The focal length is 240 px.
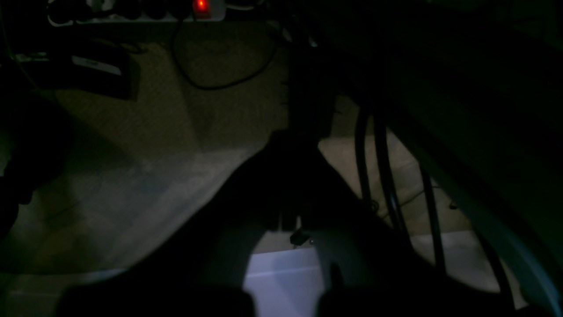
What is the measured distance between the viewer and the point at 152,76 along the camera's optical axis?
1.947 feet

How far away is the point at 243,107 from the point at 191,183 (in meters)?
0.338

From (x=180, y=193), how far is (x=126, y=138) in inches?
9.76

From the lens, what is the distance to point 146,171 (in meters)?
0.767

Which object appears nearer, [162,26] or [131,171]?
[162,26]

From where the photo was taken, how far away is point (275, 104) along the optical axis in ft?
2.183

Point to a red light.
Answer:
[201, 5]

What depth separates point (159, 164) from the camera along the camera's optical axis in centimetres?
75.5

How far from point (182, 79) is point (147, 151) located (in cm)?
26.4

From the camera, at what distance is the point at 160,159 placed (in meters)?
0.743

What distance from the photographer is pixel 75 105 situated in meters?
0.619

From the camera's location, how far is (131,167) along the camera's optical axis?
0.752 metres

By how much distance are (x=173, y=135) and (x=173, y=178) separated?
165mm

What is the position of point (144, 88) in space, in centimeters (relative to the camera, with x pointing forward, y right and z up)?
(61.0, -36.3, 18.6)

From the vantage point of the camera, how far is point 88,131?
0.667 meters

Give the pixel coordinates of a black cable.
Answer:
[219, 87]

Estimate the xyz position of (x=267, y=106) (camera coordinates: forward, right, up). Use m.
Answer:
(0.668, -0.052, 0.151)
